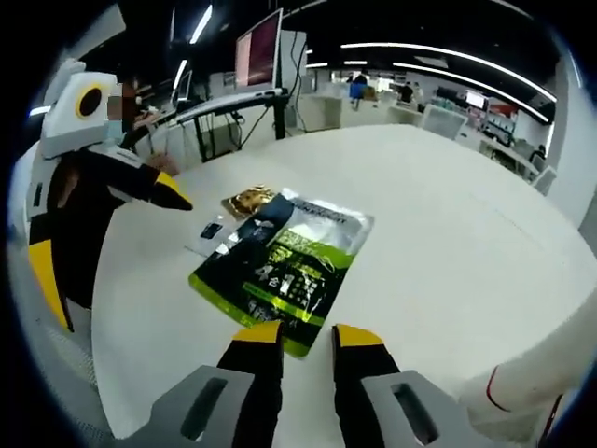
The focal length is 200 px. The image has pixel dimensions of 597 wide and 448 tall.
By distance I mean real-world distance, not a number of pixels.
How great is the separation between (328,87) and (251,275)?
3481 millimetres

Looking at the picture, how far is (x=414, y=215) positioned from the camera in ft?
0.712

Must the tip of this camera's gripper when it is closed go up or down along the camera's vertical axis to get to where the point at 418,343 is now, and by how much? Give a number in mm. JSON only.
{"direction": "down", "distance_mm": 20}

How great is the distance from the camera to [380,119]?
6.574 ft

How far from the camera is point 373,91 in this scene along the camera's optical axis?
2074 mm

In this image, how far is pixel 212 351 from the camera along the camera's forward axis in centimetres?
10.5

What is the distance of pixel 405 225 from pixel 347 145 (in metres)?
0.294

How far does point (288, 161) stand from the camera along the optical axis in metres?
0.345

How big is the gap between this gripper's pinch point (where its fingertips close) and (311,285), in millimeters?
28

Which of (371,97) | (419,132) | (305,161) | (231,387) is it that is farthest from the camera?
(371,97)

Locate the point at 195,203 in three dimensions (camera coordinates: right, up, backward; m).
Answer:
(-0.167, 0.043, -0.249)

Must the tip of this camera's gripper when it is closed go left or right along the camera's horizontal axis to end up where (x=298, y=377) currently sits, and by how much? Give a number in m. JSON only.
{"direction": "left", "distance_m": 0.018}

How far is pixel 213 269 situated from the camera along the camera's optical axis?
0.159m

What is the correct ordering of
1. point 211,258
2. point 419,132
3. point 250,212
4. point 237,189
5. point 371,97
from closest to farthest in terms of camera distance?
point 211,258 → point 250,212 → point 237,189 → point 419,132 → point 371,97

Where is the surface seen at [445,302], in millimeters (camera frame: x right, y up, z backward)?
(110, -57, -127)

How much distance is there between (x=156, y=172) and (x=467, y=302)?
0.305m

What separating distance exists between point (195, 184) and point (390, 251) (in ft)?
1.045

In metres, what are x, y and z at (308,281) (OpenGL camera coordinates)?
(-0.002, -0.038, -0.151)

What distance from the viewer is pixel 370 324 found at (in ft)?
0.401

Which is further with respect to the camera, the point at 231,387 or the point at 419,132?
the point at 419,132

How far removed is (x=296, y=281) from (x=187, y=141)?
1.557 meters

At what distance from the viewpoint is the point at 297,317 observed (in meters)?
0.128

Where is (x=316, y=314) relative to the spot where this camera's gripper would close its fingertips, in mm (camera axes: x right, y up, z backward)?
(-7, -1, -2)

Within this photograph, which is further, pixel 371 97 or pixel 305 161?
pixel 371 97

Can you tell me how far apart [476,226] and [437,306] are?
164mm

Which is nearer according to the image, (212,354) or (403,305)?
(212,354)

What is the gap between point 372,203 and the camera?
0.774 feet
